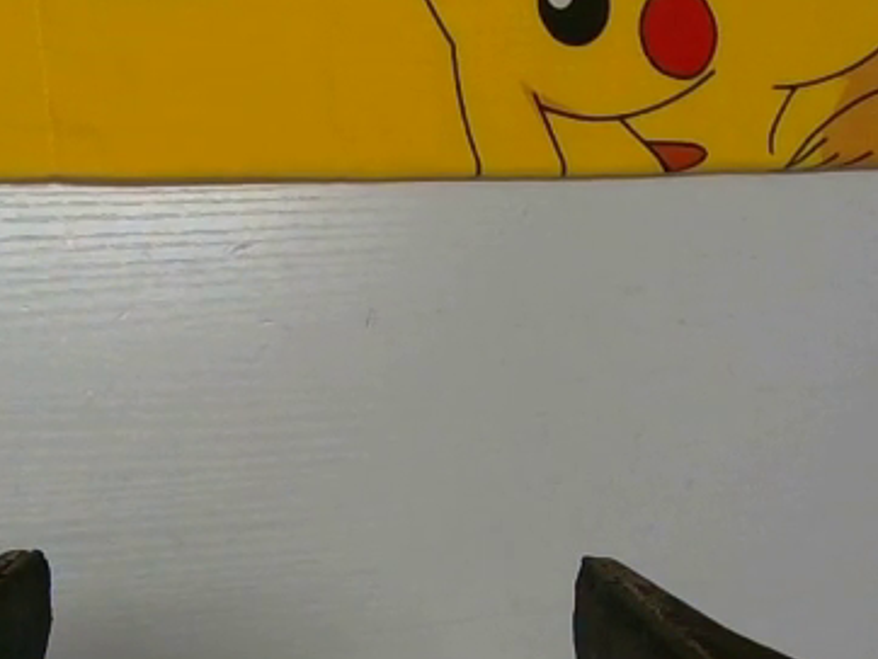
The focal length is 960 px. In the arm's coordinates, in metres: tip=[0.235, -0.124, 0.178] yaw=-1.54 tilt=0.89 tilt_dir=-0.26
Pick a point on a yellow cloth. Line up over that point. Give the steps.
Yellow cloth: at (93, 27)
Going straight down, the gripper lands at: (153, 503)
Offset right in the picture ~ -0.020 m
Offset up in the picture ~ 0.146 m
Picture right, in the arm's axes = (cos(yaw), sin(yaw)) = (cos(-1.54), sin(-1.54)) = (0.031, -1.000)
Picture up, in the arm's axes = (-sin(yaw), cos(yaw)) = (1.000, 0.031)
Move = offset right * picture right + offset up * picture up = -0.020 * (0.031, -1.000) + 0.146 * (1.000, 0.031) = (0.145, 0.025) m
New position = tip + move = (0.235, -0.124) + (0.145, 0.025) = (0.380, -0.099) m
Length of the move = sqrt(0.145**2 + 0.025**2) = 0.147 m
Lined up to begin with (within 0.02 m)? 0.147 >= 0.02, so no
